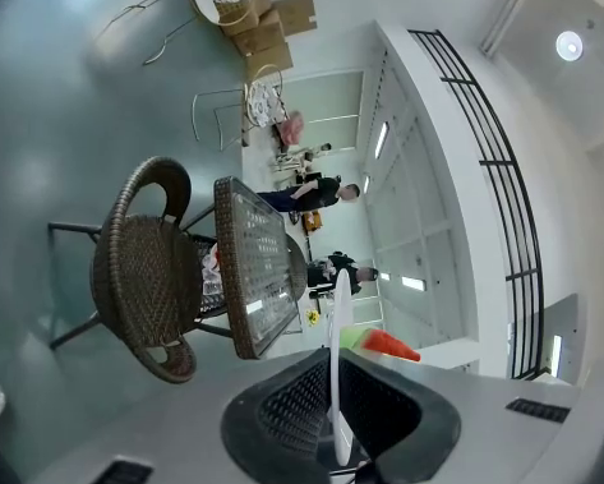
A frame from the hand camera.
<question>what depth is the spot at pixel 244,262 at
Answer in metres. Use a full sentence.</question>
<answer>Relative to the camera, the spot at pixel 244,262 sits at a depth of 0.63 m.</answer>
<question>Depth reading at the spot at pixel 493,342 in metres? Use a full sentence.</question>
<answer>The spot at pixel 493,342 appears at a camera distance of 1.34 m.</answer>
<question>The spot at pixel 441,244 is how far from the spot at pixel 245,238 in metres? Use a full sentence.</question>
<answer>The direct distance between the spot at pixel 245,238 and the spot at pixel 441,244 works out to 2.98 m.</answer>
<question>How far is the spot at pixel 415,102 from me, looking through this camera in metres? Use a full sentence.</question>
<answer>The spot at pixel 415,102 appears at a camera distance of 1.97 m.</answer>
<question>If I drew a straight line from the spot at pixel 244,262 to the spot at pixel 474,180, how long would it be in metres? Use a full sentence.</question>
<answer>The estimated distance from the spot at pixel 474,180 to the spot at pixel 244,262 is 2.42 m.</answer>
